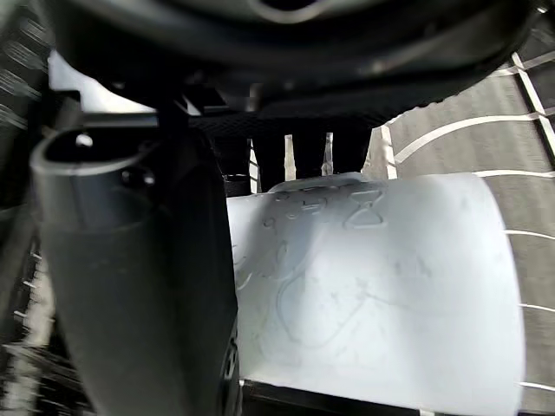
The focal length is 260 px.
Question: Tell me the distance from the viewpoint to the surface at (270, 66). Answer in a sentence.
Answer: The estimated depth of the surface at (270, 66) from the camera is 4.7 cm.

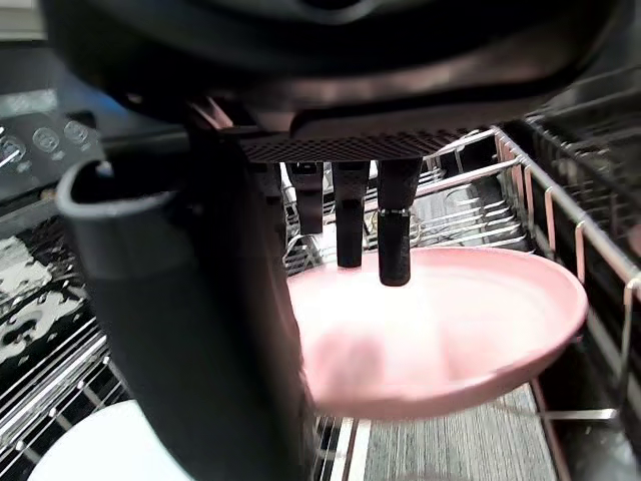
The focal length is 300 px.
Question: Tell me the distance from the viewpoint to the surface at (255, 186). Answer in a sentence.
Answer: The estimated depth of the surface at (255, 186) from the camera is 6.9 cm.

